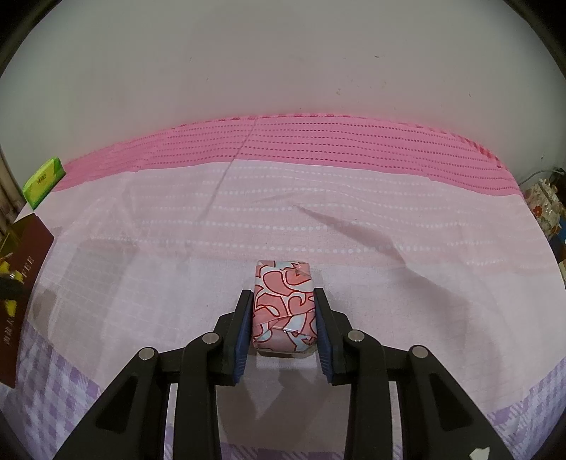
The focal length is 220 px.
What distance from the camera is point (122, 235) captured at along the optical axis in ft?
0.546

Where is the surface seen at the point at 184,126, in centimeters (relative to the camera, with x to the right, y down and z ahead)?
(-17.2, -19.8, 31.9)

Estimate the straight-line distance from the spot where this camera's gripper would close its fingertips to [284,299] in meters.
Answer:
0.030

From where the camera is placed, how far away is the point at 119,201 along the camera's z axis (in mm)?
203

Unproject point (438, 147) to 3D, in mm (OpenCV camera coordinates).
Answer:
(239, -141, 247)

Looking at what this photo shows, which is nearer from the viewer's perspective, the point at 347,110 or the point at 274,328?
the point at 274,328

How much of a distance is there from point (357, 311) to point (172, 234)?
14.9 cm

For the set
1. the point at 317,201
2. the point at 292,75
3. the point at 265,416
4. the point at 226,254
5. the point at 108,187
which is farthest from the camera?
the point at 292,75

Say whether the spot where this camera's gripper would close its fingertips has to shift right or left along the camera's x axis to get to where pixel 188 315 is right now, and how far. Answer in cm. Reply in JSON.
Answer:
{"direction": "left", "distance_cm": 5.9}

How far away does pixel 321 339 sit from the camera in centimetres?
8.2

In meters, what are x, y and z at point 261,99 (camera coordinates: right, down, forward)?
(-0.033, -0.224, 0.298)

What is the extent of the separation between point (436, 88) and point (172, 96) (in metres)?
0.457

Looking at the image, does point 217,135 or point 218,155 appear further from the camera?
point 217,135

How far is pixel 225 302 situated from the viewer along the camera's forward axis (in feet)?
0.412

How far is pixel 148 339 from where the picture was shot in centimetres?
10.8

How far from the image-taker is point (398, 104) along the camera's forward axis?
0.891ft

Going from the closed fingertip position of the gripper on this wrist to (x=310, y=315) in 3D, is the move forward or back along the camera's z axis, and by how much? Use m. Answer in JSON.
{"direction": "back", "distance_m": 0.034}

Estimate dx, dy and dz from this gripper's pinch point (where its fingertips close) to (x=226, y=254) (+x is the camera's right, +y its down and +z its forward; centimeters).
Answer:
(-4.0, -2.6, 1.9)

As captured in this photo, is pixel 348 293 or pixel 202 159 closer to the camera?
pixel 348 293

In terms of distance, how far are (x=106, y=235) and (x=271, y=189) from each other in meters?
0.175

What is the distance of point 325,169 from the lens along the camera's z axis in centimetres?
21.1

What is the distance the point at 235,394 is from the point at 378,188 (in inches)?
7.92

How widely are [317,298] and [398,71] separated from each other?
359mm

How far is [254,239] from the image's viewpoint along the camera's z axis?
15.6 cm

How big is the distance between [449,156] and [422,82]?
0.134 meters

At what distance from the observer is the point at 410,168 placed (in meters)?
0.218

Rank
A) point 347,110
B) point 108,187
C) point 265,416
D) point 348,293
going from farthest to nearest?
point 347,110, point 108,187, point 348,293, point 265,416
